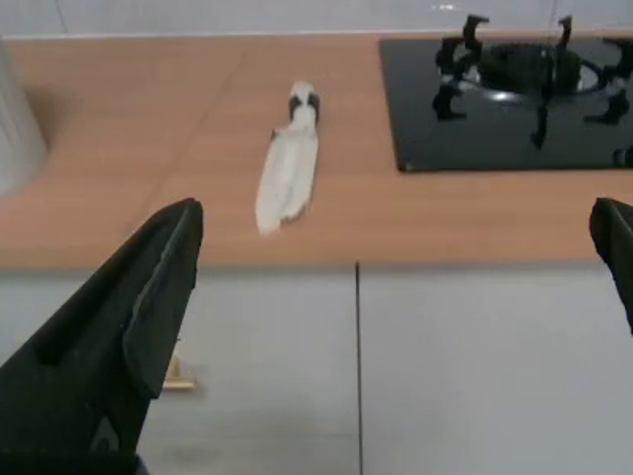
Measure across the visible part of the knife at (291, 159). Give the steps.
Real span ≈ 4.3 cm
Opposite edges: (267, 154), (314, 164)
Span in the image = √((314 - 267)² + (164 - 154)²) = 48 px
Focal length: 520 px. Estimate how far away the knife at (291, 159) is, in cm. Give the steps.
Distance = focal length · real span / span in the image = 520 · 4.3 / 48 = 46.6 cm
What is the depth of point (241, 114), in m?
0.555
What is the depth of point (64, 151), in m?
0.484
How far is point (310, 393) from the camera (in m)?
0.464
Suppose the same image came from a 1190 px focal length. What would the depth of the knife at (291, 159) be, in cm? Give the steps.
Distance = focal length · real span / span in the image = 1190 · 4.3 / 48 = 106.6 cm
